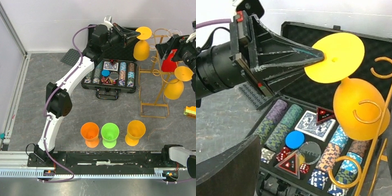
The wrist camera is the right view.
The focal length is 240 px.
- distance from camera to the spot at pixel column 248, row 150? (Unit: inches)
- 5.0 inches from the camera.
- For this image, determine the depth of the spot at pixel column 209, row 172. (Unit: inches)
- It's roughly 3.6 inches from the lens.
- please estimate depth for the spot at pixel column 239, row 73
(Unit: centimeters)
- I'd estimate 32.2 centimeters.
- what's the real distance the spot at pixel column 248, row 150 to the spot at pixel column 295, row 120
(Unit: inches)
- About 20.9 inches.
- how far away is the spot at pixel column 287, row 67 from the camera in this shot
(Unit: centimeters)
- Close to 29.6 centimeters.
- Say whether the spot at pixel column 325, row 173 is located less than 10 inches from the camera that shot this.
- no
